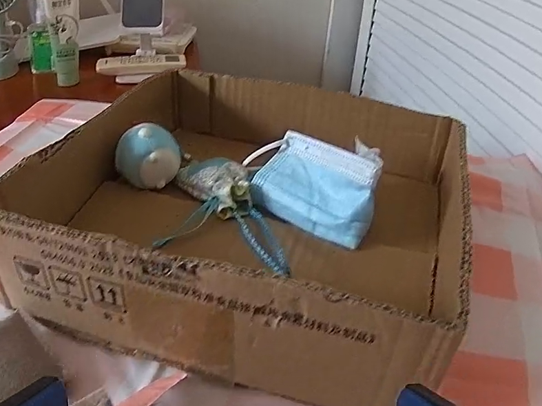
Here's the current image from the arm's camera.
In reality, the round blue toy is 0.048 m wide.
The Euclidean distance from the round blue toy @ column 149, row 155 to the cardboard box @ column 372, row 320 measures 0.210 m.
Seen from the camera, the blue face mask @ column 318, row 186 lies at a depth of 0.331 m.
